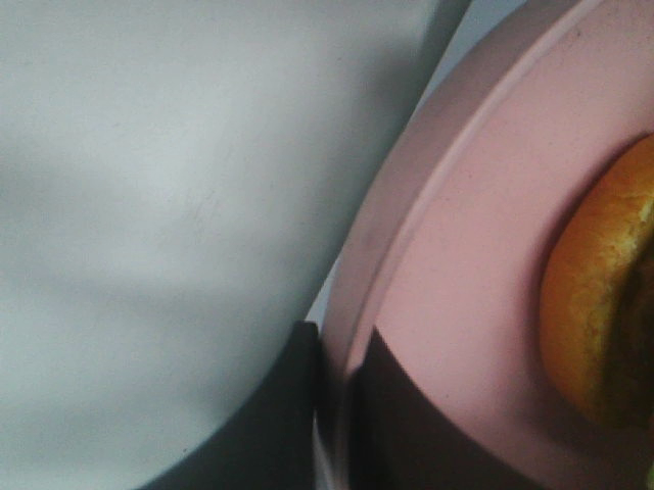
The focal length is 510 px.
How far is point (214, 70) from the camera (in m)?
0.172
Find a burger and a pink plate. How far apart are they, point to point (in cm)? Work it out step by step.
Burger: at (599, 295), depth ≈ 12.7 cm
Pink plate: at (460, 235), depth ≈ 11.9 cm
Gap in the image plane ≈ 3.9 cm
Depth gap = 12.7 − 11.9 = 0.8 cm
Total distance = √(gap in the image plane² + depth gap²) = √(3.9² + 0.8²) = 4.0 cm
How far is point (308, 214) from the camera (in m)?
0.214
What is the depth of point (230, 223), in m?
0.194
